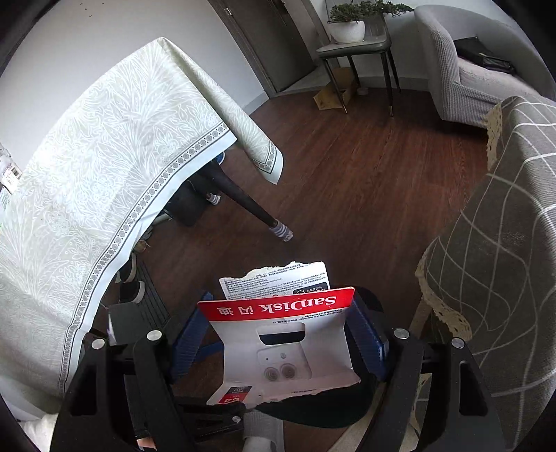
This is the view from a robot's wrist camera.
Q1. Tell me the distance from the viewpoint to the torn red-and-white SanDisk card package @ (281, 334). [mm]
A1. 110mm.

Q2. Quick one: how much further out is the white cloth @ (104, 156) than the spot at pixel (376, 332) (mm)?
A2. 178mm.

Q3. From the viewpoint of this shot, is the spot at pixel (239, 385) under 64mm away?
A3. Nope.

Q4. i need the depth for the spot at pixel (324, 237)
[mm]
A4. 702mm.

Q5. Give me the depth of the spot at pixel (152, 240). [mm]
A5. 1239mm.

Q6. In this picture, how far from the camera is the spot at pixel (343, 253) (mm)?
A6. 639mm.

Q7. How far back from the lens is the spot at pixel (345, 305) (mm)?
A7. 100mm.

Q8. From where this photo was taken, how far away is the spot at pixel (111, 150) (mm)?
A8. 255mm.

